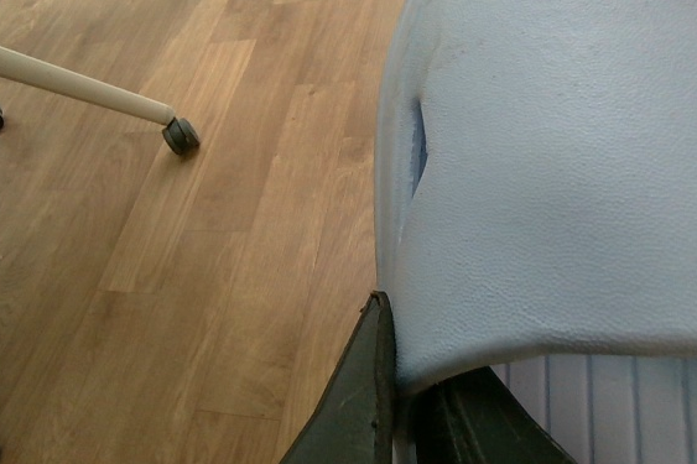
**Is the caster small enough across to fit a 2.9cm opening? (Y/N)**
N

